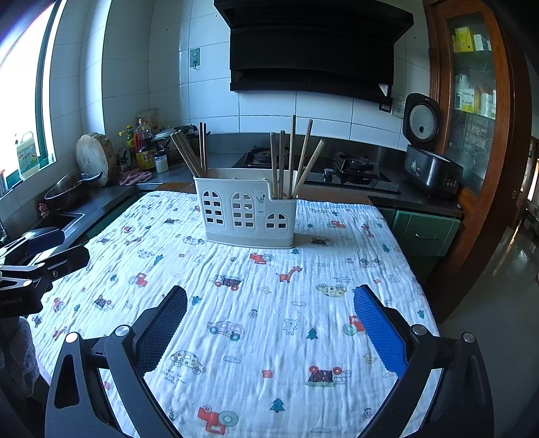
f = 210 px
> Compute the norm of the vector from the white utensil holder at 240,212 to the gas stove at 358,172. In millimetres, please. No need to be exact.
About 727 mm, straight-line.
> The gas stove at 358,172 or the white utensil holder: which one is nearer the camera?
Pretty sure it's the white utensil holder.
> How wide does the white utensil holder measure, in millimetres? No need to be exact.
I'd estimate 188 mm.
